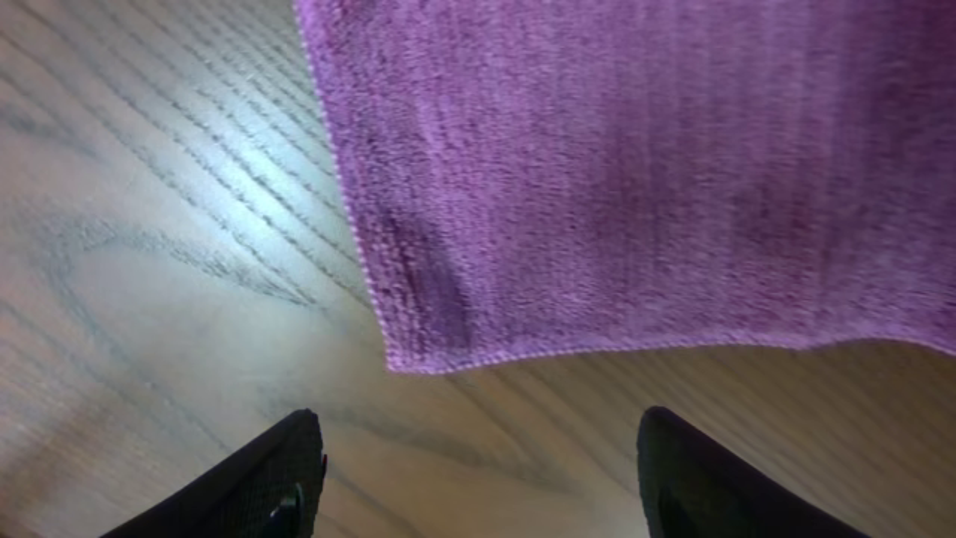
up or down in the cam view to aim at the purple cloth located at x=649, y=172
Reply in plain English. For the jaws to point directly at the purple cloth, the camera frame direction is up.
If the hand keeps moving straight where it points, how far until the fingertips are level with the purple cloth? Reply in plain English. To be level with the purple cloth, the gripper must still advance 2.1 inches.
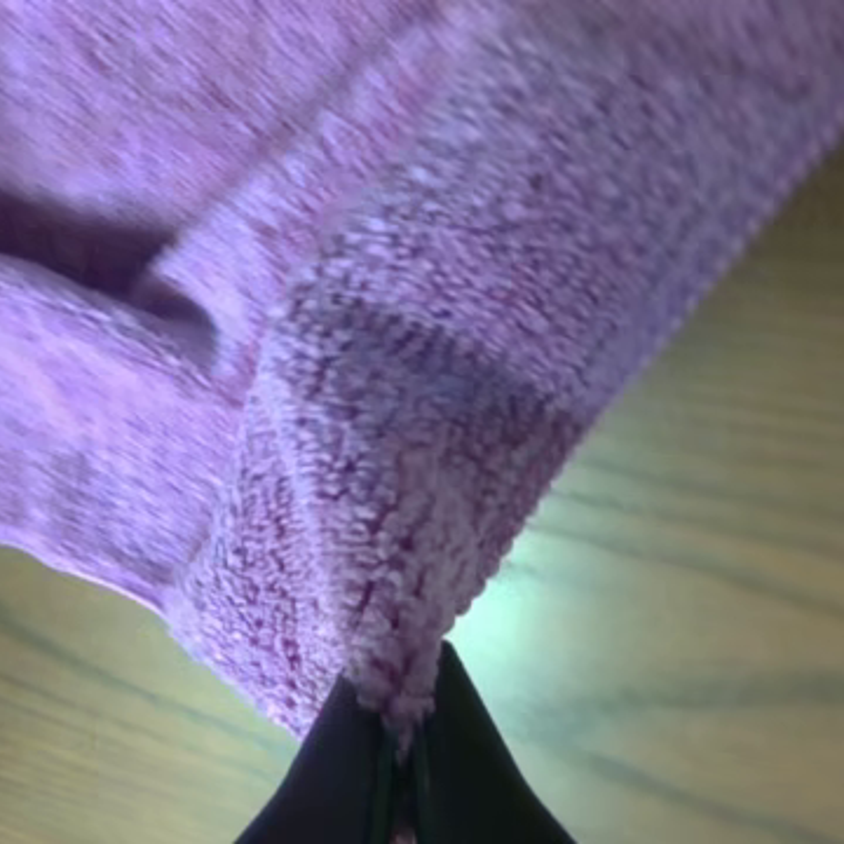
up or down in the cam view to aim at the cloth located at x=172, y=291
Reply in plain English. For the jaws to point directly at the cloth, the camera frame direction is up.
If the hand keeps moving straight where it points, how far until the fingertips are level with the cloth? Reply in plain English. To be level with the cloth, the gripper must still advance 3.5 inches.
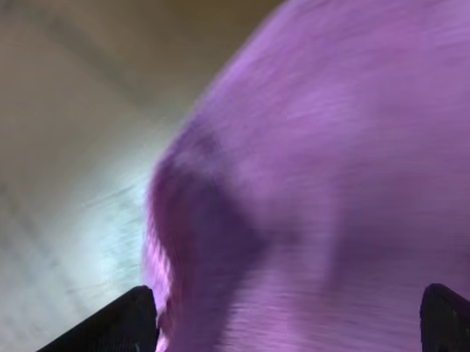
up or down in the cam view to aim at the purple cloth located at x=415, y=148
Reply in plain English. For the jaws to point directly at the purple cloth, the camera frame direction is up.
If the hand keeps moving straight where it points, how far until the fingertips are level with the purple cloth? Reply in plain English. To be level with the purple cloth, the gripper must still advance 2.1 inches.
